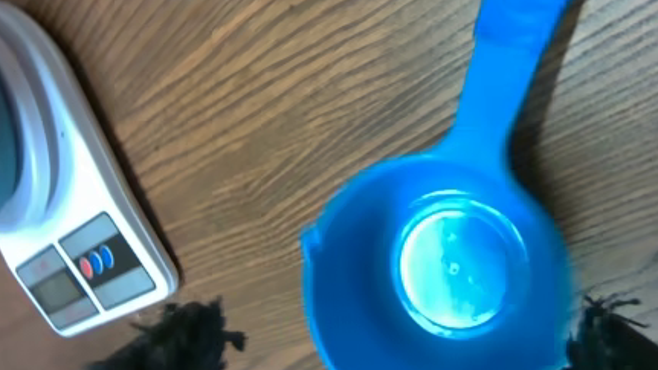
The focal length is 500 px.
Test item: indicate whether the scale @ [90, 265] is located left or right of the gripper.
left
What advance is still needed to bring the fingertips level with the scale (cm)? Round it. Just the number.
18
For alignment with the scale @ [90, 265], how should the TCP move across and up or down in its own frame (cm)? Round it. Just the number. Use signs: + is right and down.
(-20, 13)
